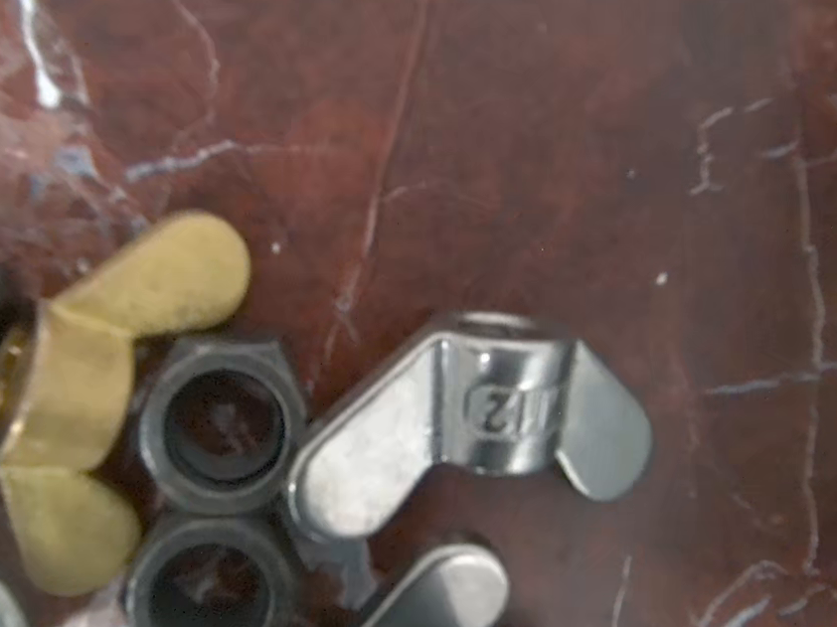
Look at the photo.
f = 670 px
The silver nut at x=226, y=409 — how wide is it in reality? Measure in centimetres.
2.0
